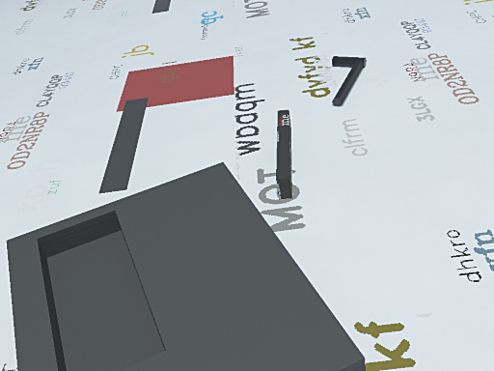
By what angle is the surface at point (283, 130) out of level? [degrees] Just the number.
0
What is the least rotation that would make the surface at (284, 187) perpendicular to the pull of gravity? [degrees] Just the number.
90
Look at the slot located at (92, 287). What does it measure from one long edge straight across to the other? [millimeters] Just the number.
39
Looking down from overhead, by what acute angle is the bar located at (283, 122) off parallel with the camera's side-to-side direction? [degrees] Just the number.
87
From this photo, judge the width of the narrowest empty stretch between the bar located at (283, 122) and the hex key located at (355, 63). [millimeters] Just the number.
40
